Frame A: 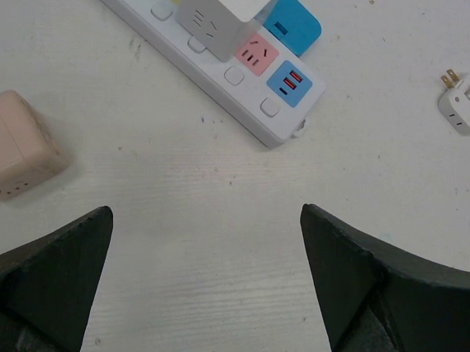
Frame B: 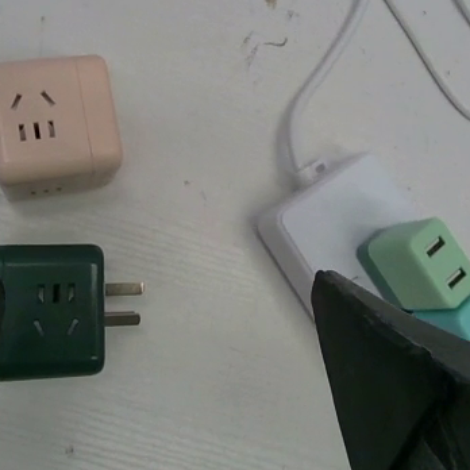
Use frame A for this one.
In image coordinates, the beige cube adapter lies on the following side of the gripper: left.
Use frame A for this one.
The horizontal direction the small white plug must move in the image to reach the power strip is left.
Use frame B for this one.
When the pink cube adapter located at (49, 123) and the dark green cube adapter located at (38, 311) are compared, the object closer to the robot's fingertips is the dark green cube adapter.
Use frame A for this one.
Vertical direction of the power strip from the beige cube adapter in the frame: up
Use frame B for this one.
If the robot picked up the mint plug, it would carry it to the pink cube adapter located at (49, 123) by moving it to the left in the frame.
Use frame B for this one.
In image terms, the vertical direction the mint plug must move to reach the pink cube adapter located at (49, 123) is up.
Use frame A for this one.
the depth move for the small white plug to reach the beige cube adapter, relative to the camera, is closer
